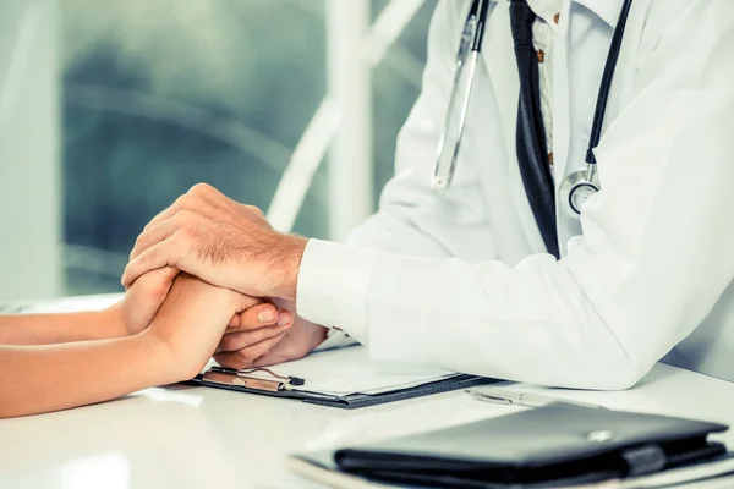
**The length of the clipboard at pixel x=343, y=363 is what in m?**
0.30 metres.

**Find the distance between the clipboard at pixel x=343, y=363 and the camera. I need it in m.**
1.55 metres.

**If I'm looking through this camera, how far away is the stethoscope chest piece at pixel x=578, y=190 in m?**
1.56 metres.

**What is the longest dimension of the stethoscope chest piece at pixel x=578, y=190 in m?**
0.06 metres.

